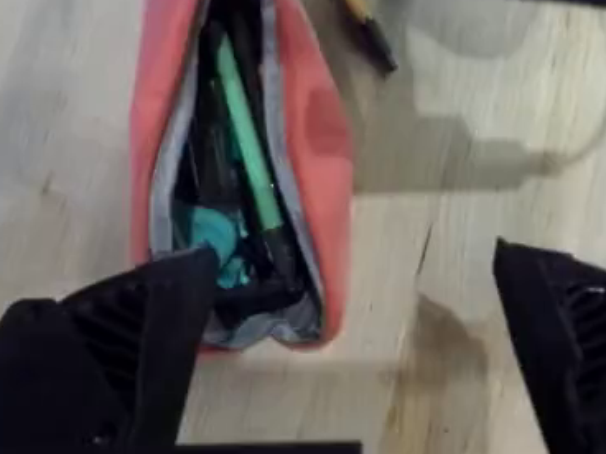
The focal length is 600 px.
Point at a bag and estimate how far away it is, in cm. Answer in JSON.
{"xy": [231, 63], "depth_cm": 30.8}
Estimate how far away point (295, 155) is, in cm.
25.9
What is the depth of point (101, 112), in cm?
33.4
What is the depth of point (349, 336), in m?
0.338
